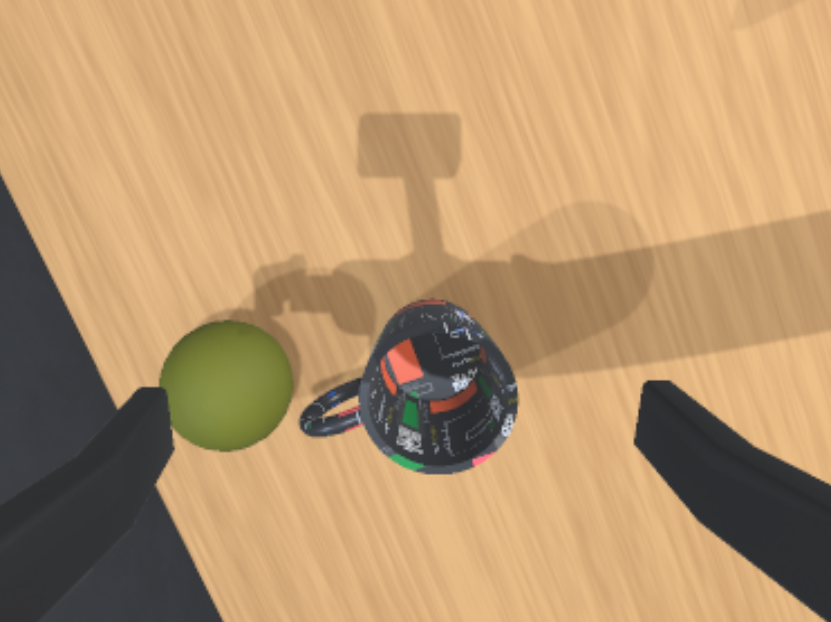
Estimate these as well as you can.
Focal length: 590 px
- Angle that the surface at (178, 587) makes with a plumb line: 0°
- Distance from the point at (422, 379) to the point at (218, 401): 12.4 centimeters
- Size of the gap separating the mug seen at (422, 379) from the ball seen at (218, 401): 1.0 centimeters
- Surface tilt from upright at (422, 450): 2°
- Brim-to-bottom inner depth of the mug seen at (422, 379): 8.5 centimeters
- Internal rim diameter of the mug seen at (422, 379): 6.5 centimeters
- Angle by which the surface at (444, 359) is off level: 0°
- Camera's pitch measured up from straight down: 11°
